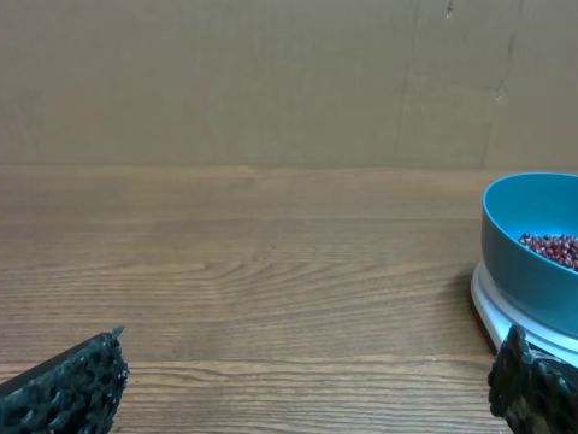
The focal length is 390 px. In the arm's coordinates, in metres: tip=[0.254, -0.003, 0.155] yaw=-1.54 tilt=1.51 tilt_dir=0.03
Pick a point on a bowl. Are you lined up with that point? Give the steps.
Bowl: pixel (541, 204)
Going straight down, the gripper lands: below the picture
Offset right in the picture: about 0.212 m
Offset up in the picture: about 0.254 m
Picture right, in the arm's axes = (cos(yaw), sin(yaw)) = (cos(-1.54), sin(-1.54)) = (0.031, -1.000)
Picture up, in the arm's axes = (-sin(yaw), cos(yaw)) = (1.000, 0.031)
Move = offset right * picture right + offset up * picture up = 0.212 * (0.031, -1.000) + 0.254 * (1.000, 0.031) = (0.261, -0.204) m
New position = tip + move = (0.254, -0.003) + (0.261, -0.204) = (0.515, -0.207) m
Length of the move = sqrt(0.261^2 + (-0.204)^2) = 0.331 m
Lined up (within 0.02 m)? 0.331 >= 0.02, so no
